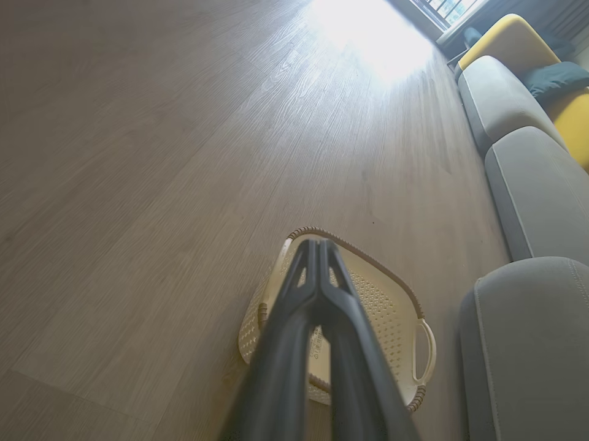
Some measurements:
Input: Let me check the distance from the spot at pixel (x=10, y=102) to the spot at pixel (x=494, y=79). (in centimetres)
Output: The straight-line distance between the spot at pixel (x=10, y=102) and the spot at pixel (x=494, y=79) is 244.8 centimetres.
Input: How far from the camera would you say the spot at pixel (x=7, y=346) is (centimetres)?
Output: The z-distance from the camera to the spot at pixel (x=7, y=346) is 38.5 centimetres.
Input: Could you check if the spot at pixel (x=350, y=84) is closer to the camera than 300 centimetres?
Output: Yes
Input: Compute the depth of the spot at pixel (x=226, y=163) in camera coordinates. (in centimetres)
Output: The spot at pixel (x=226, y=163) lies at roughly 71.2 centimetres from the camera.
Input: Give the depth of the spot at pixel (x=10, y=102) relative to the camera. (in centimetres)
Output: The spot at pixel (x=10, y=102) lies at roughly 54.8 centimetres from the camera.
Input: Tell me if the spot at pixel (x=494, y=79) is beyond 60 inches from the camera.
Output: Yes
